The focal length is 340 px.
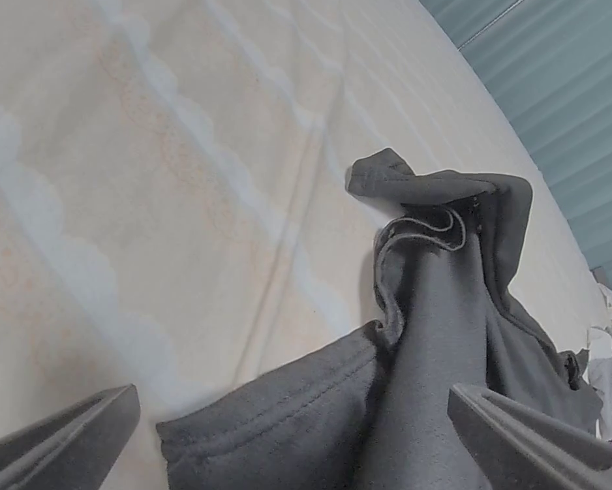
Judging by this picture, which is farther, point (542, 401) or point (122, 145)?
point (542, 401)

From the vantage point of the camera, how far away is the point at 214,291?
4.51 inches

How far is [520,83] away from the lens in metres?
1.25

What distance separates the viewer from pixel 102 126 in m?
0.11

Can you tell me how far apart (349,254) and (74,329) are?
0.408ft

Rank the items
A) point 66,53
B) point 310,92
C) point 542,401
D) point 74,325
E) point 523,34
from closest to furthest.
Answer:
point 74,325 → point 66,53 → point 310,92 → point 542,401 → point 523,34

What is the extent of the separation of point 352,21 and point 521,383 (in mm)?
408

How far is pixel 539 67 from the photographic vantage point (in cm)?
116.8

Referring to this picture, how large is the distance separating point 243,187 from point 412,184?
0.10 metres

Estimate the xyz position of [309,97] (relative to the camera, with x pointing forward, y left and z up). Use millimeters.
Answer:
(204, -3, 94)

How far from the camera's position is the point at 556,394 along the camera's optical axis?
298 mm

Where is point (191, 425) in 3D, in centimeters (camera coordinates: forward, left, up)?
(8.7, 3.2, -5.2)

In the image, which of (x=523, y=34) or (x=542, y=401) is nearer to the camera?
(x=542, y=401)

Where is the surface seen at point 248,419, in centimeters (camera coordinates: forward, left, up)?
(9.8, 1.7, -5.5)

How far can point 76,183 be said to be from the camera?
9.6 cm

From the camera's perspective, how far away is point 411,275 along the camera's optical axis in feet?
0.58

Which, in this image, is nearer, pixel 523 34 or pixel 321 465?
pixel 321 465

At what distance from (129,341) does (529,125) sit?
1.71 metres

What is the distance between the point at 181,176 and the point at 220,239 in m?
0.03

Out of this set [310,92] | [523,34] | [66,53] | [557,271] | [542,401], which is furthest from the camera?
[523,34]

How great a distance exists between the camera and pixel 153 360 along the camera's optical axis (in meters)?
0.09

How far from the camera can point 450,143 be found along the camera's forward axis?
374 mm

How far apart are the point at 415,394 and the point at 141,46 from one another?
193 millimetres
